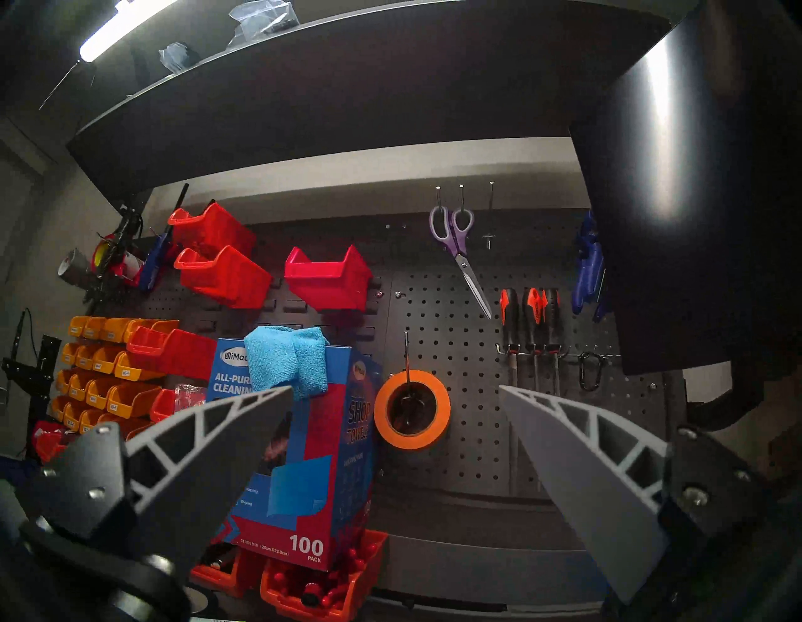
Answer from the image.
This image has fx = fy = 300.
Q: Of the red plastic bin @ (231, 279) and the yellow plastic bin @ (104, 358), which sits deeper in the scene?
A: It would be the yellow plastic bin.
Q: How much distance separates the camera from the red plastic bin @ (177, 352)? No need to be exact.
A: Around 472 millimeters.
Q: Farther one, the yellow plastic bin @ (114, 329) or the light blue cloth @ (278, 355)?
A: The yellow plastic bin is further away.
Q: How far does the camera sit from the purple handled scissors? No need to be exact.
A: It's 483 millimeters away.
